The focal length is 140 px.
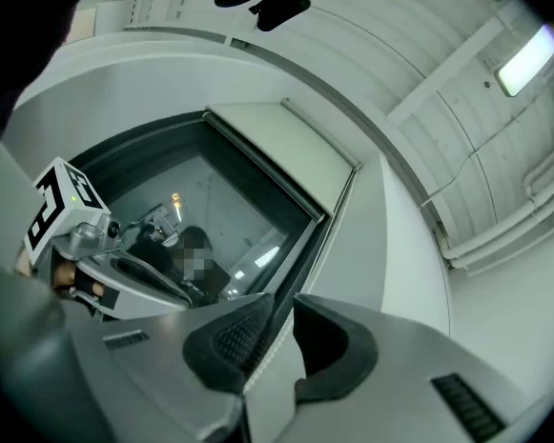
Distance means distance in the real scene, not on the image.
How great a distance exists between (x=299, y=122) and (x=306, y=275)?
0.877 meters

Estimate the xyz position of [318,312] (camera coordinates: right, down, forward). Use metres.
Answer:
(0.023, 0.050, 0.070)

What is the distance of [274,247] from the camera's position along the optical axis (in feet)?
1.451

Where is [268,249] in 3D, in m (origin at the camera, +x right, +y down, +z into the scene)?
(-0.026, 0.084, 0.430)

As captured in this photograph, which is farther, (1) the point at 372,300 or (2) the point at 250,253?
(2) the point at 250,253

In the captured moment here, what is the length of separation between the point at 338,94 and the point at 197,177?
997 mm

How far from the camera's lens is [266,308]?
3.83 inches

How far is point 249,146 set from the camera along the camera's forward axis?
1.689ft

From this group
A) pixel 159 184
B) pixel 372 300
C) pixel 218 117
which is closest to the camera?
pixel 372 300

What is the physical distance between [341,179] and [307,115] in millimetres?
510

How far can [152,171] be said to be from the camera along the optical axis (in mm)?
344

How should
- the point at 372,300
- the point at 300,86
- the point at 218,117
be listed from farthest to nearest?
the point at 300,86 > the point at 218,117 > the point at 372,300

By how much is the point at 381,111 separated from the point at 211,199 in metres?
1.193

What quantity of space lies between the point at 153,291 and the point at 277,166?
0.523 m

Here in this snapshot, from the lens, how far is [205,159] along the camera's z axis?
17.93 inches

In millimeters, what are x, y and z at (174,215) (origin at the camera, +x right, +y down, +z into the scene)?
(-272, -15, 339)

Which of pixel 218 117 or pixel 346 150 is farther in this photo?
pixel 346 150

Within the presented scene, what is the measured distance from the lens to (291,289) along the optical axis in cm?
36.5

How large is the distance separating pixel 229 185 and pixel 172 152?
23.4 cm

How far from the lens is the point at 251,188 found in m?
0.498

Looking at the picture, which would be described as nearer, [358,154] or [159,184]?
[159,184]

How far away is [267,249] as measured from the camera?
42.9cm

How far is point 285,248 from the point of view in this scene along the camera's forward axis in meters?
0.457
